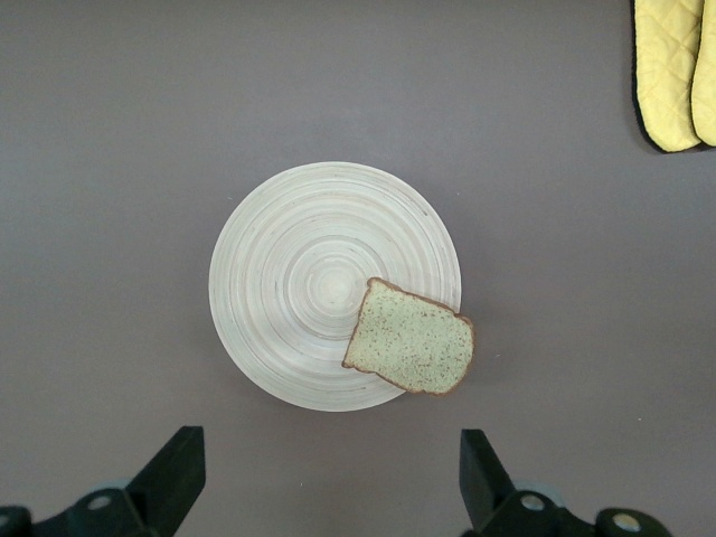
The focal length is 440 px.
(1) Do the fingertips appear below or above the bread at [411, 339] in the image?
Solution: The fingertips appear below the bread at [411, 339] in the image.
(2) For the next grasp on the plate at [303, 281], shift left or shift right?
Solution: From what I can see, left.
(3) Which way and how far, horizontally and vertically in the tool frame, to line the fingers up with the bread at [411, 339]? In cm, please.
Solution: Move the gripper 6.8 centimeters right and 4.5 centimeters down.
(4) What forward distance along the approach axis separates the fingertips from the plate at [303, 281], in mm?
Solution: Still 380 millimeters.
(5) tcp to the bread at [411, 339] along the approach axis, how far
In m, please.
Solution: Approximately 0.341 meters.
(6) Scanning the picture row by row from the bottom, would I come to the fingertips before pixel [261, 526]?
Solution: No.
